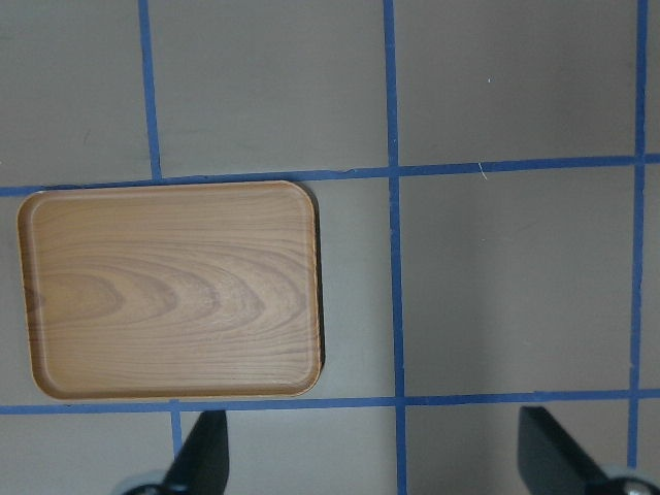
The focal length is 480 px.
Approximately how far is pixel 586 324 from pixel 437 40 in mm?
323

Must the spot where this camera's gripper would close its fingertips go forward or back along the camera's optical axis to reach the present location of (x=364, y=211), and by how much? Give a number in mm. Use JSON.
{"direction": "forward", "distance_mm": 328}

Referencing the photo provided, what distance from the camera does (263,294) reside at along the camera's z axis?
0.498 meters

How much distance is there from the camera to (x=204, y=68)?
481 mm

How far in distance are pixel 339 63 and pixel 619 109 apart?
0.913 ft

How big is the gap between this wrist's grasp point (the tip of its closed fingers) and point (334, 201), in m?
0.345

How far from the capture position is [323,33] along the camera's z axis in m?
0.473

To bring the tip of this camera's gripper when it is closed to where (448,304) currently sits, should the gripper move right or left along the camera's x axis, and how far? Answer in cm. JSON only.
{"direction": "right", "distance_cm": 10.7}

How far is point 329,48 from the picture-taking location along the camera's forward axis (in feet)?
1.557

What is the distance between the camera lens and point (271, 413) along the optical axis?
512 mm

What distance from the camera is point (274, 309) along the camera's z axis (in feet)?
1.637

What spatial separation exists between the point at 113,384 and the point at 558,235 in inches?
19.34

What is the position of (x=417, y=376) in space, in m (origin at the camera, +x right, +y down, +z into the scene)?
(0.089, 0.134, 0.503)

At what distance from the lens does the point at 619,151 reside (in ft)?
1.548

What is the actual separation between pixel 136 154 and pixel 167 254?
0.352 ft

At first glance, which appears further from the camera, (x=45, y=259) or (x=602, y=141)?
(x=45, y=259)

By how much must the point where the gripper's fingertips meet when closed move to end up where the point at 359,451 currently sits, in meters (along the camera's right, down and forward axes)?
(0.016, 0.159, 0.353)

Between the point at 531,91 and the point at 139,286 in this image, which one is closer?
the point at 531,91

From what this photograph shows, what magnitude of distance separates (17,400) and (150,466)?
0.535ft

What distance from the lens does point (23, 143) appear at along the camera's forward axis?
1.626ft

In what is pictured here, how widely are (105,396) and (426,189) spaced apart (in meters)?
0.407

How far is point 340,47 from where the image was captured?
0.474 m

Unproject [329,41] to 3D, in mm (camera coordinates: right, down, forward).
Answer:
(-3, -206, 474)

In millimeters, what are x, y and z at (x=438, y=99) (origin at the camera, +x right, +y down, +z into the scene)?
(105, -149, 475)
